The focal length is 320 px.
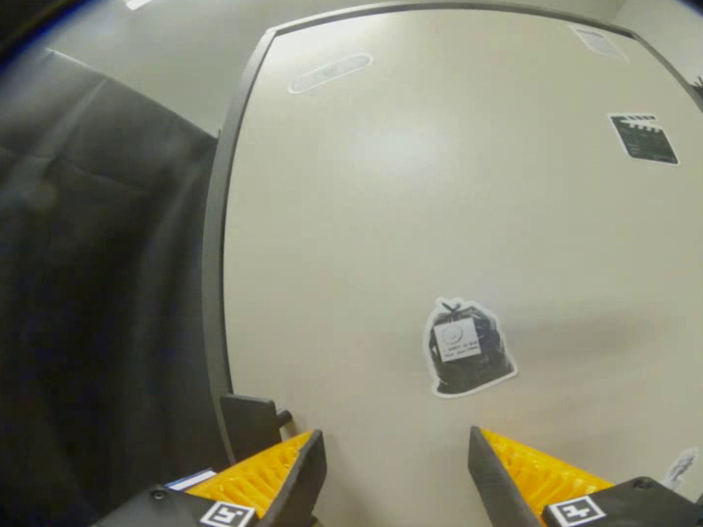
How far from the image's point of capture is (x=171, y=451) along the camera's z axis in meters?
0.556

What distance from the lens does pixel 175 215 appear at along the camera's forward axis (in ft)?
2.397

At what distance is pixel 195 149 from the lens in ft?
2.600

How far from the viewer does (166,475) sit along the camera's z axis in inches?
20.17

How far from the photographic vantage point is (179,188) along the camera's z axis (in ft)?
2.447

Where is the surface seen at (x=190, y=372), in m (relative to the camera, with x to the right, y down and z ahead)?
(-0.410, 0.286, 0.681)

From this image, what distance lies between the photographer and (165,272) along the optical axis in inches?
27.08

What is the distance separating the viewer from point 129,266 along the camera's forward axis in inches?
24.11

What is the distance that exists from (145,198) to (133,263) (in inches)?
7.07

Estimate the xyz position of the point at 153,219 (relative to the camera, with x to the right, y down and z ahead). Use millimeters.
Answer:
(-488, -138, 675)

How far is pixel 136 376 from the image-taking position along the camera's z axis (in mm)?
567

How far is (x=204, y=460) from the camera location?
60.9 centimetres

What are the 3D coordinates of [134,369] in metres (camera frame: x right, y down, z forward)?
(-0.506, 0.243, 0.569)
